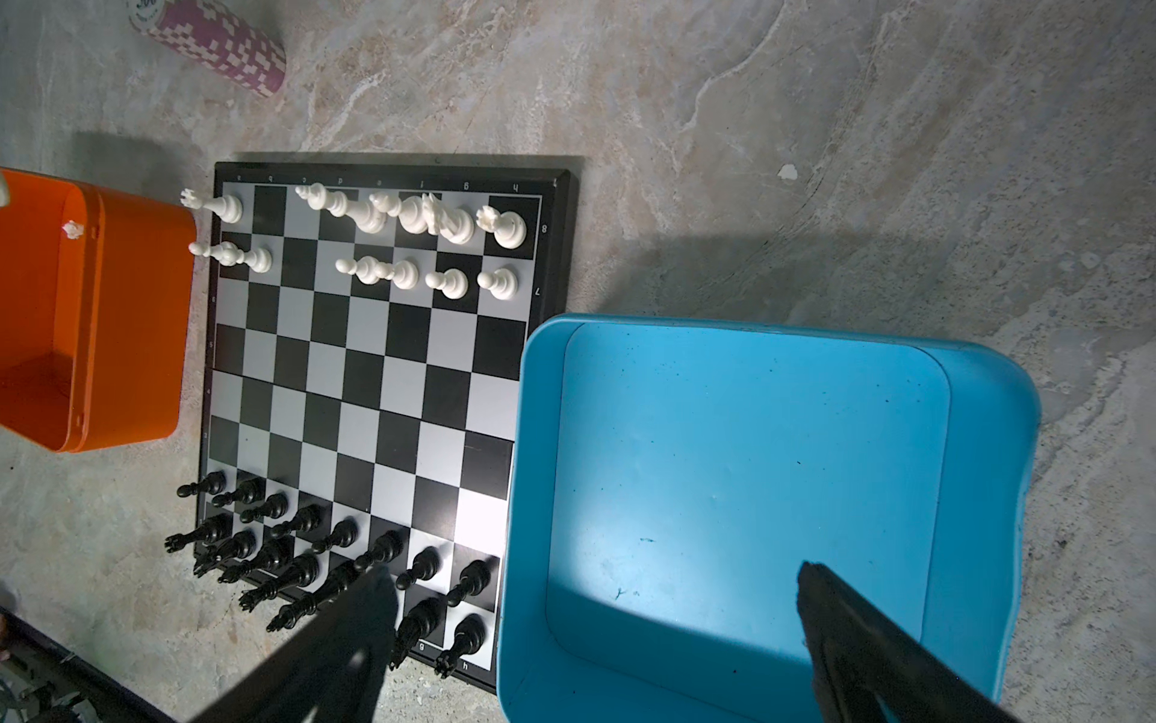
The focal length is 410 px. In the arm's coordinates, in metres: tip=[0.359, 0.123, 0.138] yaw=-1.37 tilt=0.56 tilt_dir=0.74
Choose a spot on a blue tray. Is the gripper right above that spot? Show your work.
Blue tray: at (720, 453)
Going straight down, the gripper lands at: (662, 457)
Offset right in the picture: about 0.029 m
Offset up in the picture: about 0.004 m
Picture right, in the arm's axes = (cos(yaw), sin(yaw)) = (cos(-1.37), sin(-1.37)) = (0.199, -0.980)
Picture up, in the arm's axes = (-sin(yaw), cos(yaw)) = (0.980, 0.199)
Move = offset right * picture right + offset up * picture up = 0.029 * (0.199, -0.980) + 0.004 * (0.980, 0.199) = (0.010, -0.028) m
Goal = tip + move = (0.359, 0.123) + (0.010, -0.028) = (0.369, 0.095) m
Length of the move = sqrt(0.010^2 + (-0.028)^2) = 0.030 m
Lined up (within 0.02 m)? 0.030 >= 0.02, so no
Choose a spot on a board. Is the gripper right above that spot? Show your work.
Board: at (363, 382)
Going straight down, the gripper lands at: (662, 457)
Offset right in the picture: about -0.189 m
Offset up in the picture: about 0.034 m
Picture right, in the arm's axes = (cos(yaw), sin(yaw)) = (cos(-1.37), sin(-1.37)) = (0.199, -0.980)
Picture up, in the arm's axes = (-sin(yaw), cos(yaw)) = (0.980, 0.199)
Move = offset right * picture right + offset up * picture up = -0.189 * (0.199, -0.980) + 0.034 * (0.980, 0.199) = (-0.004, 0.192) m
Goal = tip + move = (0.359, 0.123) + (-0.004, 0.192) = (0.355, 0.315) m
Length of the move = sqrt((-0.004)^2 + 0.192^2) = 0.192 m
Lined up (within 0.02 m)? 0.192 >= 0.02, so no
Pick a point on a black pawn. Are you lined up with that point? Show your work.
Black pawn: at (471, 628)
Going straight down, the gripper lands at: (662, 457)
Offset right in the picture: about -0.107 m
Offset up in the picture: about -0.097 m
Picture right, in the arm's axes = (cos(yaw), sin(yaw)) = (cos(-1.37), sin(-1.37)) = (0.199, -0.980)
Picture up, in the arm's axes = (-sin(yaw), cos(yaw)) = (0.980, 0.199)
Move = offset right * picture right + offset up * picture up = -0.107 * (0.199, -0.980) + (-0.097) * (0.980, 0.199) = (-0.116, 0.086) m
Goal = tip + move = (0.359, 0.123) + (-0.116, 0.086) = (0.243, 0.209) m
Length of the move = sqrt((-0.116)^2 + 0.086^2) = 0.144 m
Lined up (within 0.02 m)? 0.144 >= 0.02, so no
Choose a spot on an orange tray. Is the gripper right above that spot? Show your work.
Orange tray: at (126, 252)
Going straight down, the gripper lands at: (662, 457)
Offset right in the picture: about -0.380 m
Offset up in the picture: about 0.120 m
Picture right, in the arm's axes = (cos(yaw), sin(yaw)) = (cos(-1.37), sin(-1.37)) = (0.199, -0.980)
Picture up, in the arm's axes = (-sin(yaw), cos(yaw)) = (0.980, 0.199)
Move = offset right * picture right + offset up * picture up = -0.380 * (0.199, -0.980) + 0.120 * (0.980, 0.199) = (0.042, 0.396) m
Goal = tip + move = (0.359, 0.123) + (0.042, 0.396) = (0.401, 0.519) m
Length of the move = sqrt(0.042^2 + 0.396^2) = 0.398 m
Lined up (within 0.02 m)? 0.398 >= 0.02, so no
